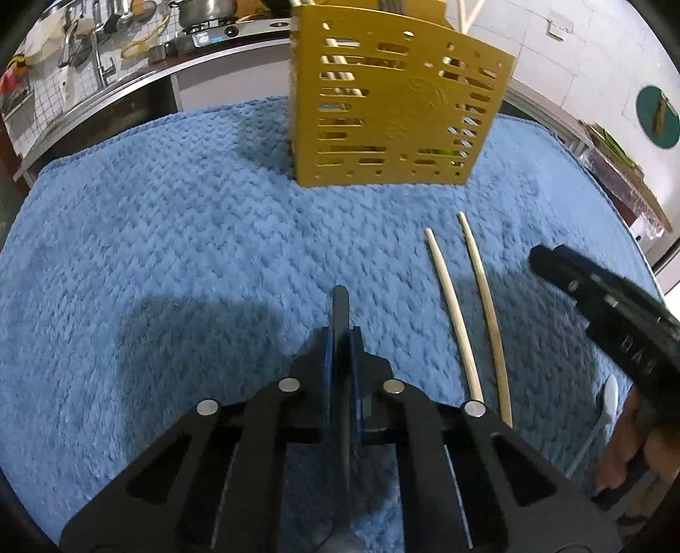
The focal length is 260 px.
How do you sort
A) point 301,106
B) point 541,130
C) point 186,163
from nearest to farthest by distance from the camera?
point 301,106
point 186,163
point 541,130

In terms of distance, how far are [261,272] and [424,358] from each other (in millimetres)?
98

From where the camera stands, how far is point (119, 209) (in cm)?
15.8

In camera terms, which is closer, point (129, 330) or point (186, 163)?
point (129, 330)

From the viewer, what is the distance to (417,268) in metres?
0.152

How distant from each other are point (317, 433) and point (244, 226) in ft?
0.428

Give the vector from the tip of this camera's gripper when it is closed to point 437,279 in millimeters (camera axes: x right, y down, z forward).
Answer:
(59, -30, 19)

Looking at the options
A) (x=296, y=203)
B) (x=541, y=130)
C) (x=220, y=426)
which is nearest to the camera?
(x=220, y=426)

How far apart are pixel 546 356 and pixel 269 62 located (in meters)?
1.173

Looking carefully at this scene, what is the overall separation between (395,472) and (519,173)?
0.320 meters

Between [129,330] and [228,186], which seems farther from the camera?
[228,186]

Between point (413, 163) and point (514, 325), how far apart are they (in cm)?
13.5

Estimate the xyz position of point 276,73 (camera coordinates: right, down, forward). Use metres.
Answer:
(-0.262, -0.817, 0.839)

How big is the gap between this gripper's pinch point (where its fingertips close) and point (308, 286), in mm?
32

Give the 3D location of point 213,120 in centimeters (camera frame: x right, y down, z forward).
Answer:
(-14.4, -17.3, 24.0)

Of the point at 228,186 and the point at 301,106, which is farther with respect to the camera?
the point at 228,186

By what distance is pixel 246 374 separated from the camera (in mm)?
110

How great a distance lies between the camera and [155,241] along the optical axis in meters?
0.145

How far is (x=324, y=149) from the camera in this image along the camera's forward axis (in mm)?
160

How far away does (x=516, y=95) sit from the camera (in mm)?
634

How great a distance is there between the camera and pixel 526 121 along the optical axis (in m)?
0.373

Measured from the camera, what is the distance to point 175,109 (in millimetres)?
626

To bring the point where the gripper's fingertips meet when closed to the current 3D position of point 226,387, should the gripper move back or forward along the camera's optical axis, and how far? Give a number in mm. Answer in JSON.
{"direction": "back", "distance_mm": 25}

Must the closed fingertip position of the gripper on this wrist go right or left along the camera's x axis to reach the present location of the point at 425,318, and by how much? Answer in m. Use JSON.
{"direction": "right", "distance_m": 0.046}

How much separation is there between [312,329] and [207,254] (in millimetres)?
78

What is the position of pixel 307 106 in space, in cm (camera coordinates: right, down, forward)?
(-1.9, -9.5, 13.1)

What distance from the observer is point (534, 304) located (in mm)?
146
